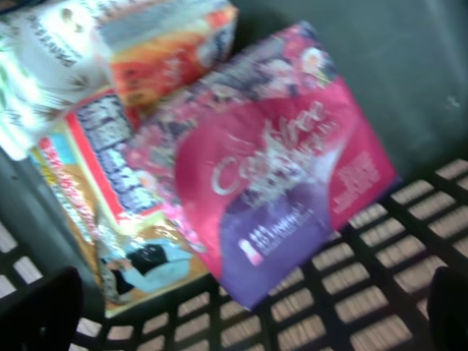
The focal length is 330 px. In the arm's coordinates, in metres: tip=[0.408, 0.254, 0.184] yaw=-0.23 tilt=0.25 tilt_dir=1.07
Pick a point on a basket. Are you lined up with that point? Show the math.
Basket: at (453, 54)
Spot straight below the gripper: (237, 199)
Error right in the picture ~ 0.159 m
Error up in the picture ~ 0.085 m
Picture right, in the arm's axes = (cos(yaw), sin(yaw)) = (cos(-0.23), sin(-0.23)) = (0.974, -0.228)
Picture up, in the arm's axes = (-sin(yaw), cos(yaw)) = (0.228, 0.974)
Move = error right * picture right + error up * picture up = 0.159 * (0.974, -0.228) + 0.085 * (0.228, 0.974) = (0.174, 0.047) m
Target = tip + move = (0.408, 0.254) + (0.174, 0.047) = (0.582, 0.301) m
Length of the move = sqrt(0.174**2 + 0.047**2) = 0.180 m
Lined up (within 0.02 m)? 0.180 >= 0.02, so no
